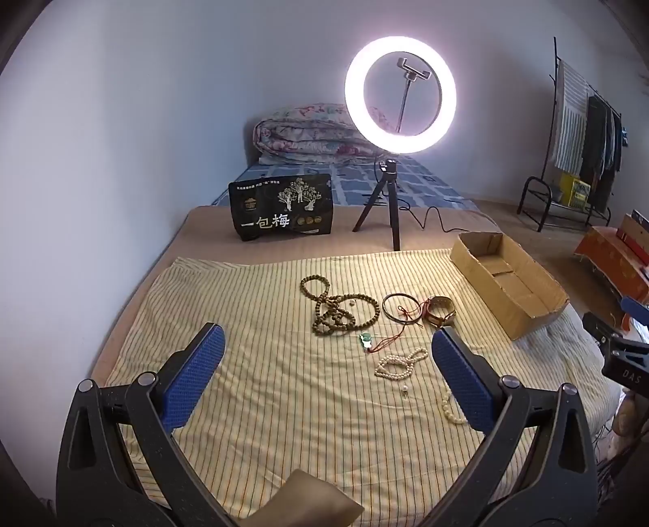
Question: Quick one: the point at (129,362) or the point at (357,120), which is farther out from the camera?
Answer: point at (357,120)

Question: Quick one: the point at (273,124) or the point at (384,338), which is farther out from the camera?
Answer: point at (273,124)

Question: Give me the depth of the point at (357,148). (in centimetres) Leave out the unit.
Answer: 123.9

Question: So how far away from us is the point at (346,163) in this picture? (in centimetres) Leave out the unit.
Answer: 127.4

Question: What's the distance to the point at (250,114) from the camera position? (in centimetres) Leave out the unit.
Answer: 121.0

Question: distance the point at (273,124) and the point at (129,362)
(in centimetres) Leave out the unit.
Answer: 118.8

